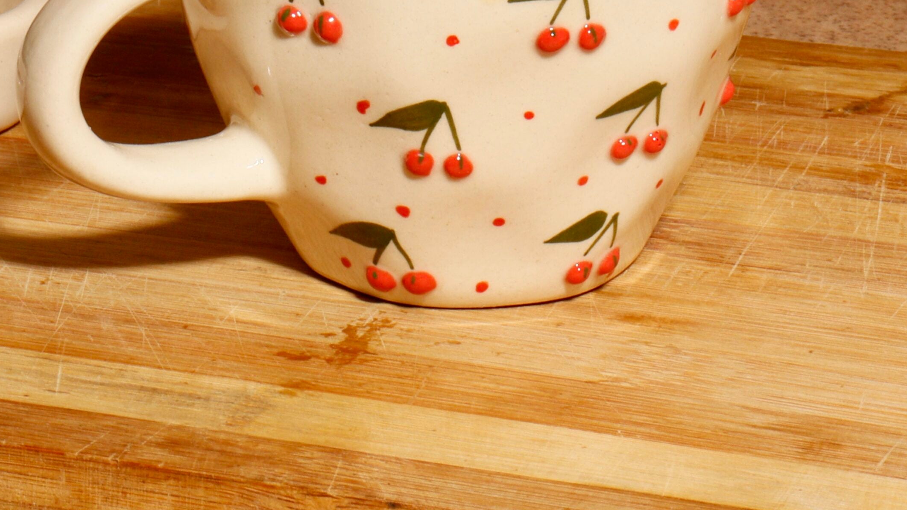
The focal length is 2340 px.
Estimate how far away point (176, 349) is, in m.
0.382
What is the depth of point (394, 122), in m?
0.375
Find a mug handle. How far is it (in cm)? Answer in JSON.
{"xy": [75, 50], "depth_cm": 36.5}
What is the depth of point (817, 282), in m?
0.404
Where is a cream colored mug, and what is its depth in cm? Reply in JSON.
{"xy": [430, 41], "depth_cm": 36.7}
